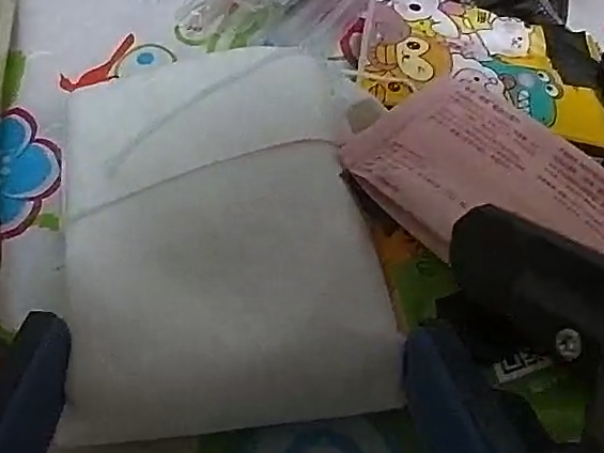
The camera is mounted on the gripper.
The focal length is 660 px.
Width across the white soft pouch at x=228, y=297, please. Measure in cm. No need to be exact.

6 cm

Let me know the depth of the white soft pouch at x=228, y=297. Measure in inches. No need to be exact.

5 in

